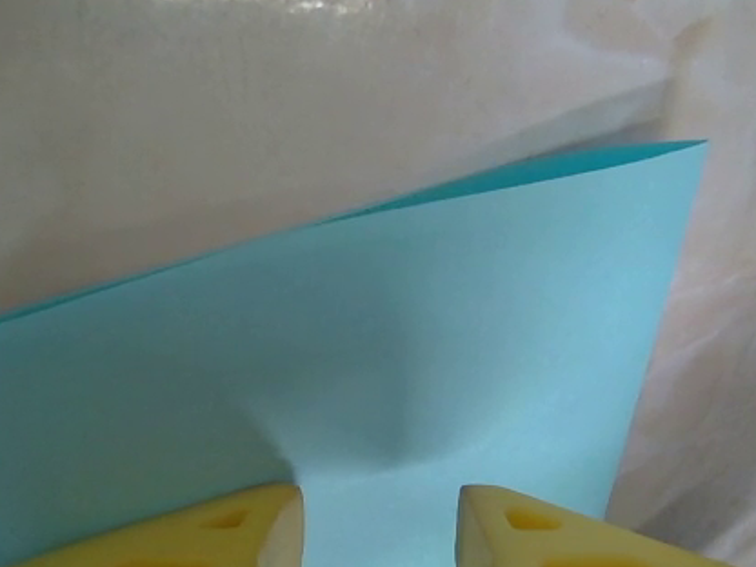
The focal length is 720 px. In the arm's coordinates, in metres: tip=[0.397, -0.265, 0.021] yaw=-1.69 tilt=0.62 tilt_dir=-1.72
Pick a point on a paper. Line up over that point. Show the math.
Paper: at (344, 344)
Going straight down, the gripper lands at: (353, 497)
Error right in the picture ~ -0.001 m
Error up in the picture ~ 0.025 m
Picture right, in the arm's axes = (cos(yaw), sin(yaw)) = (cos(-1.69), sin(-1.69)) = (-0.119, -0.993)
Picture up, in the arm's axes = (-sin(yaw), cos(yaw)) = (0.993, -0.119)
Move = error right * picture right + error up * picture up = -0.001 * (-0.119, -0.993) + 0.025 * (0.993, -0.119) = (0.025, -0.002) m
Goal = tip + move = (0.397, -0.265) + (0.025, -0.002) = (0.422, -0.267) m
Length of the move = sqrt(0.025**2 + (-0.002)**2) = 0.025 m
Lined up to begin with (within 0.02 m)? 0.025 >= 0.02, so no
